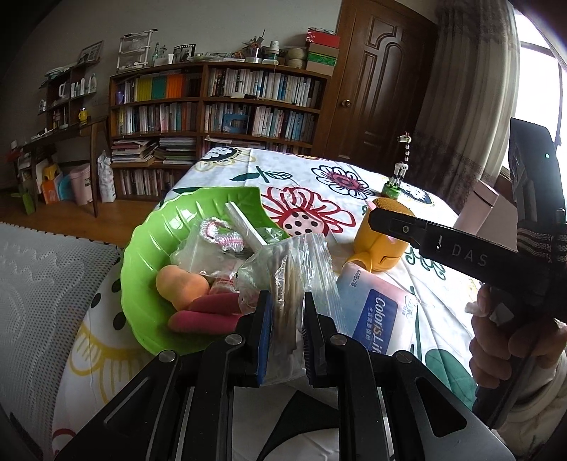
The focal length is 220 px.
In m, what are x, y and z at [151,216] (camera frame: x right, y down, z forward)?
(-0.147, -0.027, 0.209)

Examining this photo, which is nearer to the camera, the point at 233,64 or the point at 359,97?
the point at 233,64

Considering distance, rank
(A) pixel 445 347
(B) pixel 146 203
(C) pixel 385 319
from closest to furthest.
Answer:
(C) pixel 385 319 → (A) pixel 445 347 → (B) pixel 146 203

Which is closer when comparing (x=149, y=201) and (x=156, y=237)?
(x=156, y=237)

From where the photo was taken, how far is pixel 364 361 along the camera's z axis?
6.4 cm

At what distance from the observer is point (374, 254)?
25.5cm

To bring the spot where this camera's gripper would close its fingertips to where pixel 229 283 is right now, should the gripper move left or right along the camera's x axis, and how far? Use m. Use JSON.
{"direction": "left", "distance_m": 0.045}

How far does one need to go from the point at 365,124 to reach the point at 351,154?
286 millimetres

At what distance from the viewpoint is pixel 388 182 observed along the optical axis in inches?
18.11

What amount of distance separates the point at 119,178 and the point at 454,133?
2.584m

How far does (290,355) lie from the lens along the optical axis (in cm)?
11.0

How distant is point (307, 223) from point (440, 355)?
0.262m

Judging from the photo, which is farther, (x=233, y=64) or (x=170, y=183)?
(x=170, y=183)

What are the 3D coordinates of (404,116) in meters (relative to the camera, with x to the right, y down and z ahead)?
(1.011, -1.040, 1.410)

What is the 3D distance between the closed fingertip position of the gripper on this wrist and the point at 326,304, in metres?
0.027

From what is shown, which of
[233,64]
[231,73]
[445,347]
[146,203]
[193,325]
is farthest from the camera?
[146,203]

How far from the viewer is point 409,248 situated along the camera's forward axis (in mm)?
334

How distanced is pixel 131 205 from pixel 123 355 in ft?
5.768

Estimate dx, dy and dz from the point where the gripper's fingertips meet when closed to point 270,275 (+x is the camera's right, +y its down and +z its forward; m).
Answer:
(-0.008, -0.014, 0.000)

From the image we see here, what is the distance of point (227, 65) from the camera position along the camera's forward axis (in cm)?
101.1

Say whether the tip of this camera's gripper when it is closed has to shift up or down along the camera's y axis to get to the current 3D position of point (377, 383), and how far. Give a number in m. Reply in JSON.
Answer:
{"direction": "down", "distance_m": 0.019}

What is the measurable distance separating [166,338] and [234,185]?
0.973 feet

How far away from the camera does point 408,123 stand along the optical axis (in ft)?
4.649

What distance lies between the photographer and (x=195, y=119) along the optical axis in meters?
1.254

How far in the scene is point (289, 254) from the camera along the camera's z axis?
0.141 metres

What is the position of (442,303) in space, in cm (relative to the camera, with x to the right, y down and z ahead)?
(23.0, 9.1, 24.7)

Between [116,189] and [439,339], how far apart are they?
2139mm
